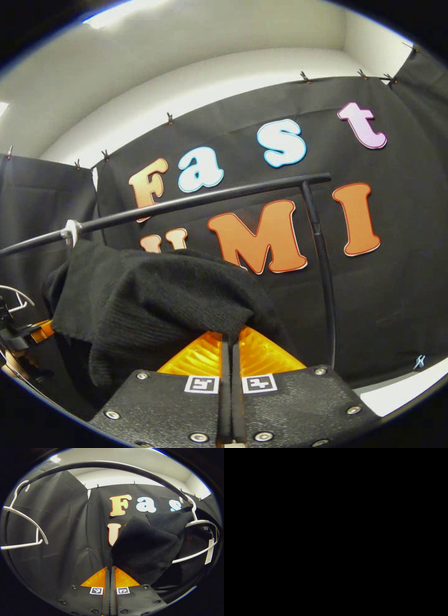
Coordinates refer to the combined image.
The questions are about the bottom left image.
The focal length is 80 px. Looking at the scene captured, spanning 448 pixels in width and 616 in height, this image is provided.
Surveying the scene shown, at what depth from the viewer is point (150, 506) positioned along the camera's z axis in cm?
70.8

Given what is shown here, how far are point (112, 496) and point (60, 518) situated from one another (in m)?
0.711

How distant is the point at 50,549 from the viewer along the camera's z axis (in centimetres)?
42.2

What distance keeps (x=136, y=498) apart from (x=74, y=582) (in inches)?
51.80

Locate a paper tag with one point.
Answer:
[208,553]

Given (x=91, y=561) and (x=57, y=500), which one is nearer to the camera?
(x=57, y=500)

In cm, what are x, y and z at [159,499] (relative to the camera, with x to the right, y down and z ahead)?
(57.6, -45.6, 69.4)

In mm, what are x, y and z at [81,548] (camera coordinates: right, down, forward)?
(-344, 216, 782)

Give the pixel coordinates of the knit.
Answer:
(145, 553)

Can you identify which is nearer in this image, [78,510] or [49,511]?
[49,511]

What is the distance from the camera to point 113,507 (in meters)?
0.842

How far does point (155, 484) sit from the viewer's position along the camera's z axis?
0.793m

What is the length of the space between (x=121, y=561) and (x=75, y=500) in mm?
892

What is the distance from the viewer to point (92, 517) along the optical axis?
90.8 cm

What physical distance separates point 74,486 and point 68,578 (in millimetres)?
1209

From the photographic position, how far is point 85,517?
2.908 feet

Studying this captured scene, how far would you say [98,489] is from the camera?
972mm

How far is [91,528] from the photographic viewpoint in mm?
888
